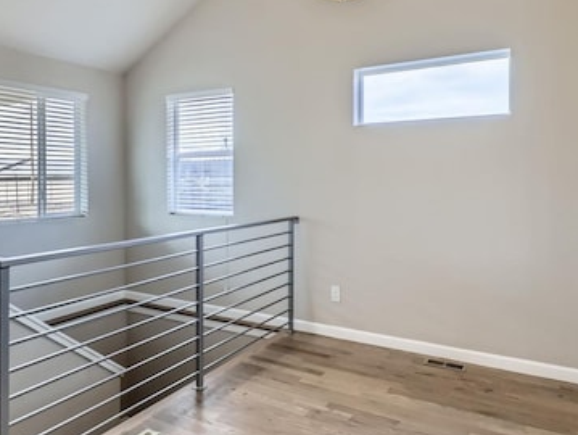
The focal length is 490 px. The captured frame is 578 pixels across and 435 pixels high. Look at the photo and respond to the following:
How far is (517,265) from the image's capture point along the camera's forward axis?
3.30m

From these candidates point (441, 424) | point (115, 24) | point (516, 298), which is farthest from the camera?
point (115, 24)

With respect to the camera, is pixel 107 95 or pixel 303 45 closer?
pixel 303 45

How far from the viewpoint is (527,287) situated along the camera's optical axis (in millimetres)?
3295

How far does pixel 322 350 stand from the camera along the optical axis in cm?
365

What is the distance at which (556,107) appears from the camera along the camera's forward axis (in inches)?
122

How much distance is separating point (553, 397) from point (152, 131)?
374 cm

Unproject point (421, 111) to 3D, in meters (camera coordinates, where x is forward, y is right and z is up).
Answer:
(3.49, 0.91, 0.75)

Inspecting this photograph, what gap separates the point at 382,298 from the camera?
373 cm

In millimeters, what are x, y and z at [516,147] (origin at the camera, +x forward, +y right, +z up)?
(3227, 1422, 457)

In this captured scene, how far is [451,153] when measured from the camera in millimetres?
3410

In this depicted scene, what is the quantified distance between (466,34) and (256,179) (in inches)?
74.3

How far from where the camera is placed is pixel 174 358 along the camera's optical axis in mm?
4726

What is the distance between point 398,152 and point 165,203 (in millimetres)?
2276

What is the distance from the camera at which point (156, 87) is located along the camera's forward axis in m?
4.56

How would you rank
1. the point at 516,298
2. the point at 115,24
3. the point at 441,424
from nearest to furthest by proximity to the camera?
the point at 441,424
the point at 516,298
the point at 115,24

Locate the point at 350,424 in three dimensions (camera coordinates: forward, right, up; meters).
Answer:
(2.64, 0.30, -1.03)

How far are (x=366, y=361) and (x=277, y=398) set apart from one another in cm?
82

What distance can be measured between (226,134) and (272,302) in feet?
4.83

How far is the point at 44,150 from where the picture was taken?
13.6 ft

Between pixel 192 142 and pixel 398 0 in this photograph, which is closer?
pixel 398 0

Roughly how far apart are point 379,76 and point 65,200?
116 inches
